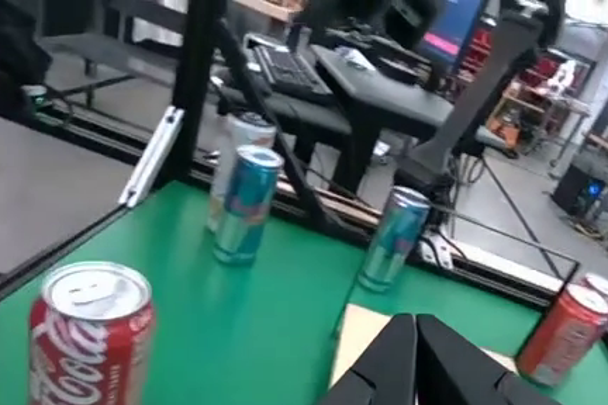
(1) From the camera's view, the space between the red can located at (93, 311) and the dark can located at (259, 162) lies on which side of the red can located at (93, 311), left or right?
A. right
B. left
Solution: A
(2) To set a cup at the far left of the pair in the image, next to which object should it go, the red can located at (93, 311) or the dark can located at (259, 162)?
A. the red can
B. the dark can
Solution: A
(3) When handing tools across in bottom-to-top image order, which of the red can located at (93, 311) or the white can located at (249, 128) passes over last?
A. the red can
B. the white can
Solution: B
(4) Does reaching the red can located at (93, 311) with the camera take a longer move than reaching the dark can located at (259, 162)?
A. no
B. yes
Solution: A
